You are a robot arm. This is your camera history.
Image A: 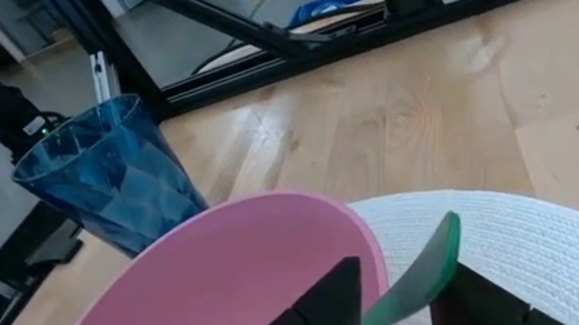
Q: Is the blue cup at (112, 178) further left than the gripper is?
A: yes
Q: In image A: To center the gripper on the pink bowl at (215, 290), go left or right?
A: left
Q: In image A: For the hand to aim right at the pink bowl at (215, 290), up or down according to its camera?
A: down
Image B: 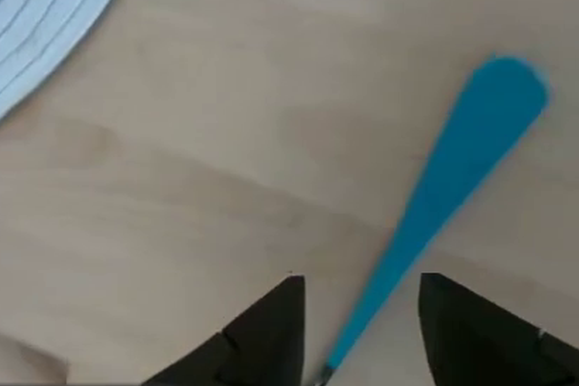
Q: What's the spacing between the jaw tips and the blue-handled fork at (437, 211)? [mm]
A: approximately 32 millimeters
